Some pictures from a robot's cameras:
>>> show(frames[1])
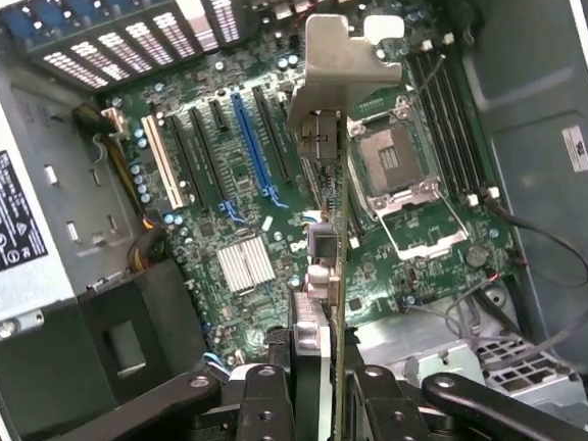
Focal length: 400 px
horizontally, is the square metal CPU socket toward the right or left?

right

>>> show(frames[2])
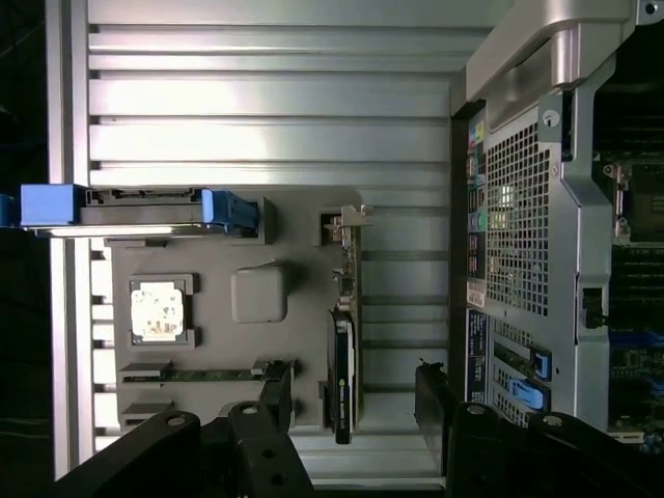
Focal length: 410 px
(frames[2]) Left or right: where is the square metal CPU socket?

left

